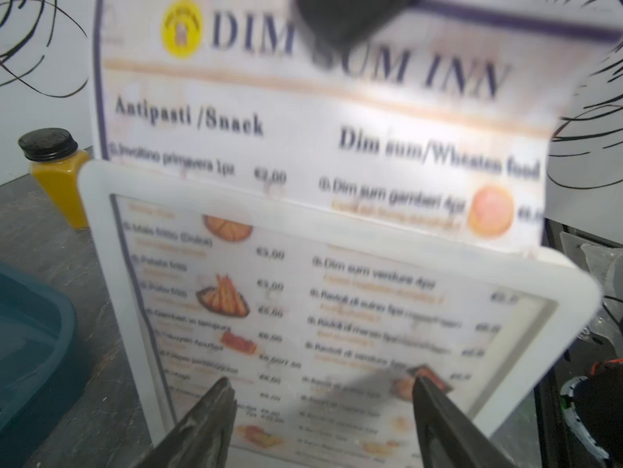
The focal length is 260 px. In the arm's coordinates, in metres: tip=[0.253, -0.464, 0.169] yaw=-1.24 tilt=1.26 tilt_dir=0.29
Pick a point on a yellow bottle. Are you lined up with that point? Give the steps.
Yellow bottle: at (53, 153)
Going straight down, the gripper lands at: (318, 398)
Error right in the image ≈ -0.271 m
Error up in the image ≈ 0.215 m
Image right, in the arm's axes = (cos(yaw), sin(yaw)) = (cos(-1.24), sin(-1.24)) = (0.325, -0.946)
Image up, in the arm's axes = (-sin(yaw), cos(yaw)) = (0.946, 0.325)
Move = error right × image right + error up × image up = -0.271 × (0.325, -0.946) + 0.215 × (0.946, 0.325) = (0.115, 0.326) m
New position = tip + move = (0.253, -0.464) + (0.115, 0.326) = (0.368, -0.138) m
Length of the move = √(0.115² + 0.326²) = 0.346 m
Lined up (within 0.02 m)? 0.346 ≥ 0.02, so no
